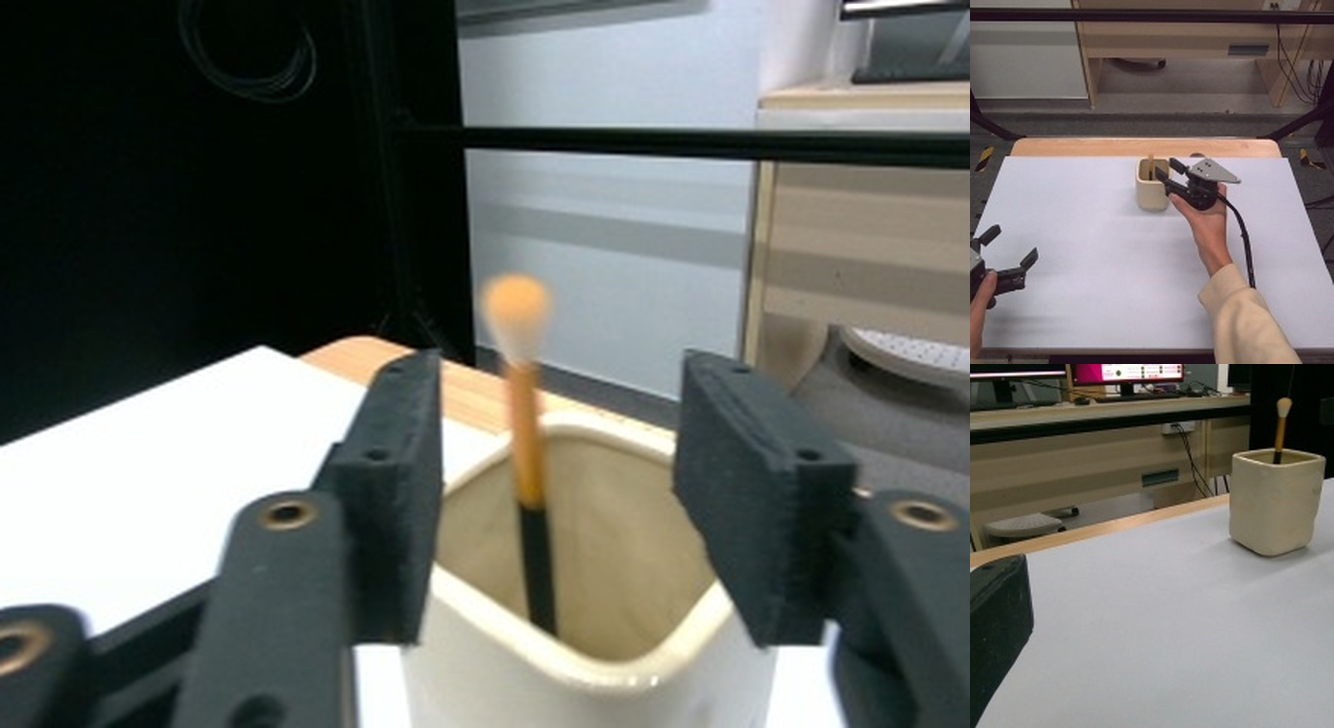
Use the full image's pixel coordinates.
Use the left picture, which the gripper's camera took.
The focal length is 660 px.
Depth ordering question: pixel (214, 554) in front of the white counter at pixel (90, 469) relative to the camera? yes
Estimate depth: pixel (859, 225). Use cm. It's roughly 115.6 centimeters from the lens.
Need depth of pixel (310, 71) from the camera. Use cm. 141.0 centimeters.
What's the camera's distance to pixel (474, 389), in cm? Somewhere near 50.0 centimeters.
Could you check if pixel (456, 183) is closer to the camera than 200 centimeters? yes
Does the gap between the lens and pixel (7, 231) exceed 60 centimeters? yes
